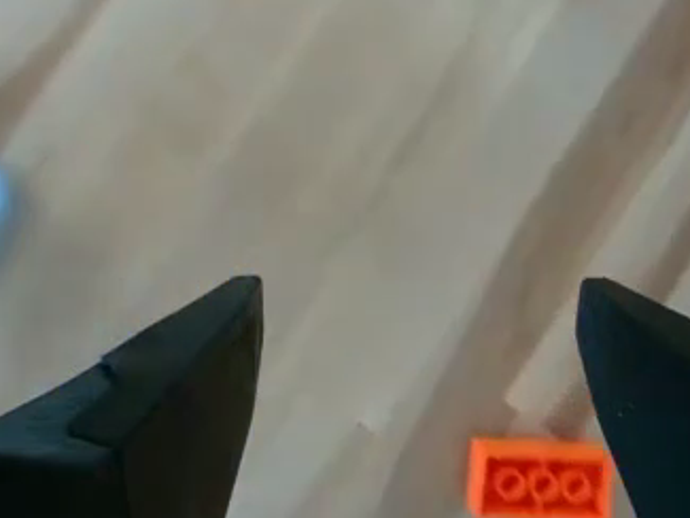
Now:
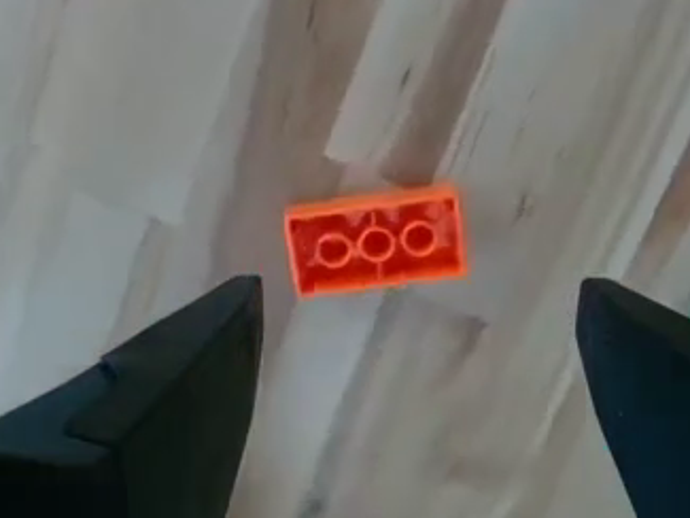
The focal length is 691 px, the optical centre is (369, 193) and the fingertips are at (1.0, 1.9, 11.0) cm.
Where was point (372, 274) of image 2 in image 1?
[533, 508]
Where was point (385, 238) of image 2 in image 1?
[548, 483]
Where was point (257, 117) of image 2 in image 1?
[461, 362]
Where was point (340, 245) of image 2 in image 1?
[514, 481]
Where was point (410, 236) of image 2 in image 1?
[568, 486]
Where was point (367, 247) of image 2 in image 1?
[536, 488]
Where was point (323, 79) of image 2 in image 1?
[516, 347]
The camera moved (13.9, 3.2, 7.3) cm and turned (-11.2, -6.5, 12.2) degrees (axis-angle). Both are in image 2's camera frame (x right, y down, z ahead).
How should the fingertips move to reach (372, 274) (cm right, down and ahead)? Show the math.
Match in image 1: (533, 508)
Lens distortion: small
With the camera's turn undone = (533, 508) rotated by (11.2, 6.5, -12.2) degrees = (653, 318)
Disparity in x = 653 - 372 = 281 px
Pixels from centre = 653 - 369 = 284 px
Depth = (focal length * move right - pixels from centre * move ahead) / disparity = (691 * 13.9 - 284 * 7.3) / 281 = (9604.9 - 2073.2) / 281 = 7531.7 / 281 = 26.8 cm
Right of the camera = (x - centre x) * depth / focal length = (372 - 369) * 26.8 / 691 = 0.1 cm
Down from the camera = (y - centre y) * depth / focal length = (274 - 193) * 26.8 / 691 = 3.1 cm
Offset = (right, down, depth) - fingertips = (0.1, 3.1, 26.8) - (1.0, 1.9, 11.0) = (-0.9, 1.2, 15.8) cm
Between the fingers? no
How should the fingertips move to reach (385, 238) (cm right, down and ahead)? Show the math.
Match in image 1: (548, 483)
Lens distortion: small
With the camera's turn undone = (548, 483) rotated by (11.2, 6.5, -12.2) degrees = (665, 293)
Disparity in x = 665 - 385 = 280 px
Pixels from centre = 665 - 369 = 296 px
Depth = (focal length * move right - pixels from centre * move ahead) / disparity = (691 * 13.9 - 296 * 7.3) / 280 = (9604.9 - 2160.8) / 280 = 7444.1 / 280 = 26.6 cm
Right of the camera = (x - centre x) * depth / focal length = (385 - 369) * 26.6 / 691 = 0.6 cm
Down from the camera = (y - centre y) * depth / focal length = (238 - 193) * 26.6 / 691 = 1.7 cm
Offset = (right, down, depth) - fingertips = (0.6, 1.7, 26.6) - (1.0, 1.9, 11.0) = (-0.4, -0.2, 15.6) cm
Between the fingers? no
